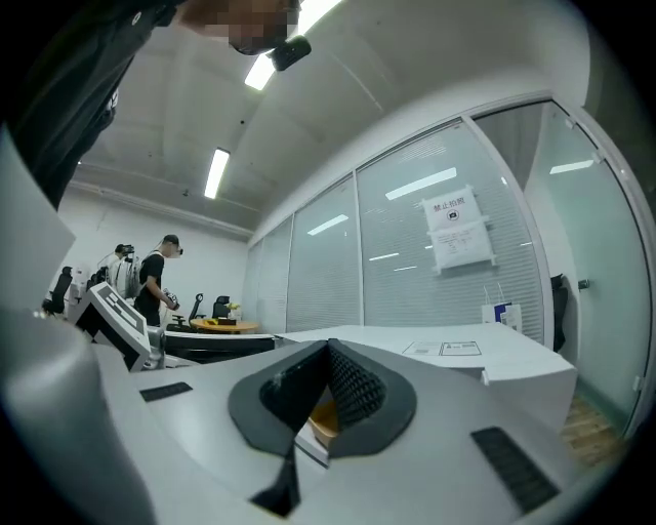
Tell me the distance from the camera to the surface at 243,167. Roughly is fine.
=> About 2.5 m.
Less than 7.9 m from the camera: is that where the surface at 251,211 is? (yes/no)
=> Yes.
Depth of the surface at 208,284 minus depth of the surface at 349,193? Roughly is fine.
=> About 1.4 m.
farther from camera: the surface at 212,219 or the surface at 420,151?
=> The surface at 212,219.
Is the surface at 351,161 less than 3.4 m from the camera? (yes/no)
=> Yes.
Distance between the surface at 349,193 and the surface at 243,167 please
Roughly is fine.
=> About 2.5 m.
